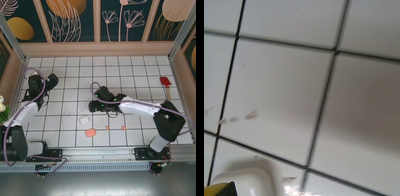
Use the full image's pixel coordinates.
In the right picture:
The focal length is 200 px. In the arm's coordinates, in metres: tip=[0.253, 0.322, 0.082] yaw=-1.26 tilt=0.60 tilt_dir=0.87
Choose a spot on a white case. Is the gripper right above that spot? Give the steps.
White case: at (249, 189)
Going straight down, the gripper lands at: (347, 163)
Error right in the picture ≈ -0.091 m
Error up in the picture ≈ -0.028 m
Picture right, in the arm's axes = (cos(yaw), sin(yaw)) = (cos(-1.26), sin(-1.26)) = (0.306, -0.952)
Picture up, in the arm's axes = (-sin(yaw), cos(yaw)) = (0.952, 0.306)
Move = error right × picture right + error up × picture up = -0.091 × (0.306, -0.952) + (-0.028) × (0.952, 0.306) = (-0.055, 0.078) m
Target = tip + move = (0.253, 0.322) + (-0.055, 0.078) = (0.198, 0.400) m
Distance to move = √((-0.055)² + 0.078²) = 0.095 m
Lined up (within 0.02 m)? 0.095 ≥ 0.02, so no
